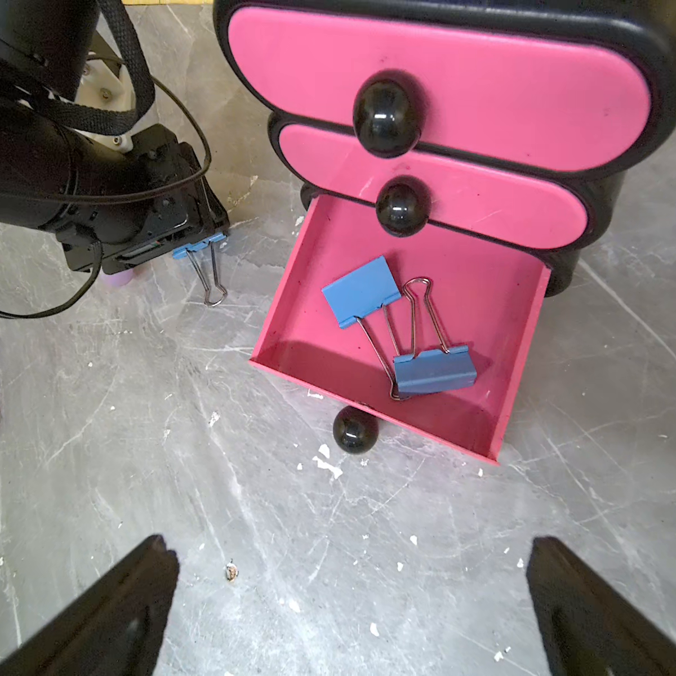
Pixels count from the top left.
[INFO] the pulled-out pink bottom drawer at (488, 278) left/right of gripper: right
[INFO] the blue clip at (364, 289) L/R of the gripper: right
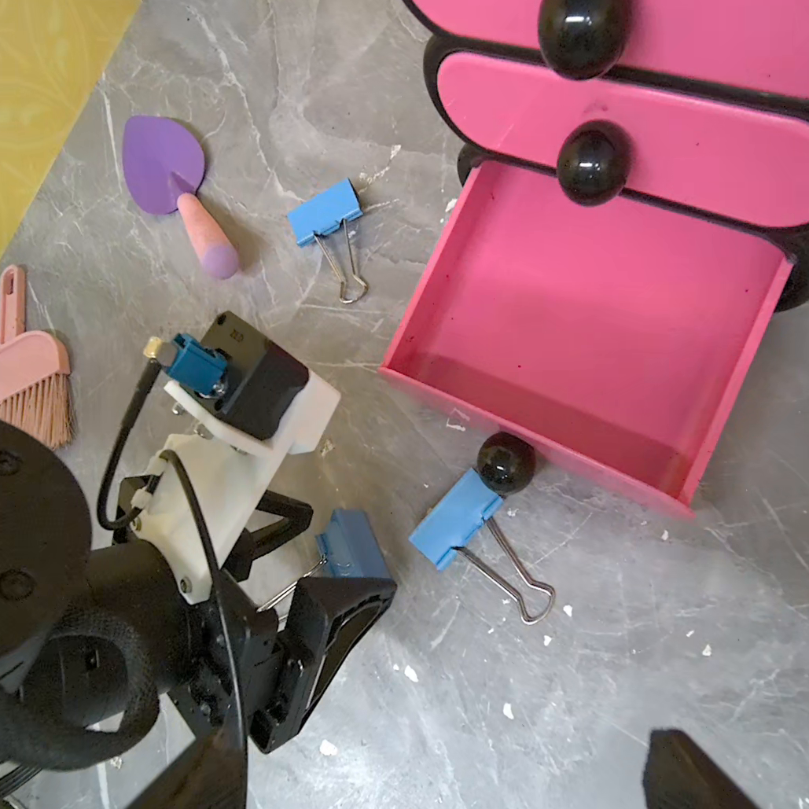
[INFO] the round black knob at (582, 37) left/right of gripper: right
